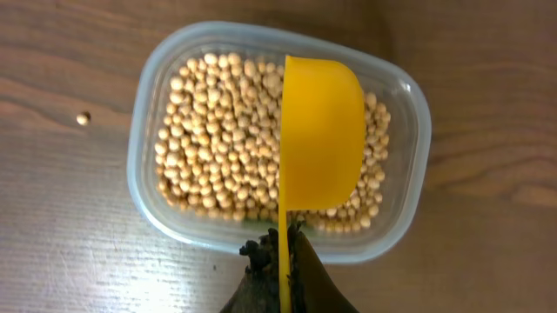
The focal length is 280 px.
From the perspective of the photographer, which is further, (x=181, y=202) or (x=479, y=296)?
(x=479, y=296)

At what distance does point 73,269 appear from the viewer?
0.207 meters

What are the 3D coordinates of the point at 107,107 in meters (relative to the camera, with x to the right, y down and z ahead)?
(-0.121, -0.034, 0.201)

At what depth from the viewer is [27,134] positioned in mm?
195

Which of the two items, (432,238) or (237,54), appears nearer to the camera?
(237,54)

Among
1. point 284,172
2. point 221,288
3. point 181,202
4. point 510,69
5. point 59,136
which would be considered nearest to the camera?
point 284,172

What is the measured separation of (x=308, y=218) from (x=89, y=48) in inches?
7.53

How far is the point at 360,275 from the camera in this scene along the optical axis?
0.796 feet

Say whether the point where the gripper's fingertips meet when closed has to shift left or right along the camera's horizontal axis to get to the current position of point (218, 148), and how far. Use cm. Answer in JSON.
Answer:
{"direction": "left", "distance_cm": 3.3}

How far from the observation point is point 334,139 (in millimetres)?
103

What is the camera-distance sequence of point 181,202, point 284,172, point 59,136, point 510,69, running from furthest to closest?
1. point 510,69
2. point 59,136
3. point 181,202
4. point 284,172

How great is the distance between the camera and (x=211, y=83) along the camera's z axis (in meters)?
0.159

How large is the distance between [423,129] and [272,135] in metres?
0.087

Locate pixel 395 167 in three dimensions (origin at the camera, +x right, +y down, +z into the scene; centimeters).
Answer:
(7.4, 0.8, 17.3)

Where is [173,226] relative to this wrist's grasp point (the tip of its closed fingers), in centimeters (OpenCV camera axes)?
(-5.2, 0.2, 4.9)

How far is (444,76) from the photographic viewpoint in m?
0.238

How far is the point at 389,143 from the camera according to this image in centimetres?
17.9

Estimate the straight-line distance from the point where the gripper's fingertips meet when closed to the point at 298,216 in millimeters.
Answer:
88

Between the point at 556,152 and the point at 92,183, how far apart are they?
1.313 ft

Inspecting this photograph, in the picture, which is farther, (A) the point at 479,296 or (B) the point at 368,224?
(A) the point at 479,296

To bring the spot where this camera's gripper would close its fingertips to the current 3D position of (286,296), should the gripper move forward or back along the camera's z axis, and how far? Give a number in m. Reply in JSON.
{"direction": "back", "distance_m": 0.030}

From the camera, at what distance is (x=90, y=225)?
20.6 centimetres

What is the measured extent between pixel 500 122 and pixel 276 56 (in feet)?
0.728

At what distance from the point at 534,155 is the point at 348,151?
10.34 inches

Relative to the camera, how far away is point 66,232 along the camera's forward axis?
204mm

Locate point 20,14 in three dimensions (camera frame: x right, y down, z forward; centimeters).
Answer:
(-17.1, -9.4, 18.8)

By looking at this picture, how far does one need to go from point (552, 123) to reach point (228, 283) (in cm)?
32.3
